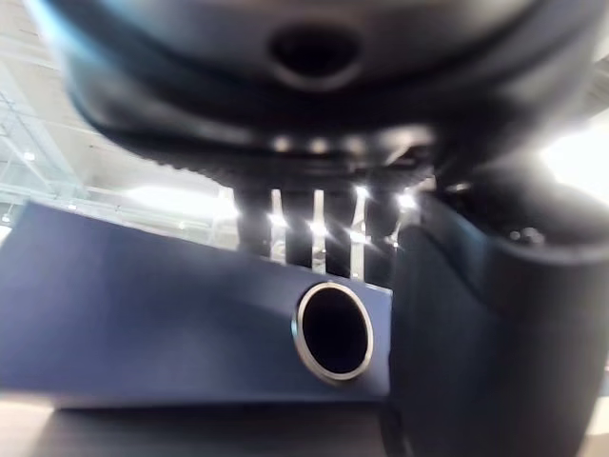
Let me know the depth of point (x=265, y=193).
Options: 0.17 m | 0.24 m | 0.12 m | 0.09 m
Answer: 0.09 m
From this vantage point, how far off is point (x=507, y=30)?
Answer: 0.04 m
I'd like the distance from the camera to the folder at (x=144, y=313).
Options: 0.09 m | 0.05 m | 0.03 m
Answer: 0.09 m
Depth reading at point (x=250, y=303)?
Options: 0.09 m | 0.03 m | 0.16 m | 0.05 m
Answer: 0.09 m
The folder at (x=144, y=313) and point (x=379, y=112): distance?
Options: 0.13 m | 0.09 m
Answer: 0.09 m
How far is point (x=379, y=112) from me, looking through this camera?
Options: 0.01 m | 0.03 m | 0.05 m | 0.09 m
Answer: 0.05 m
For this image, is point (x=58, y=305) less than 0.2 m away from the camera?
Options: Yes | No
Answer: Yes
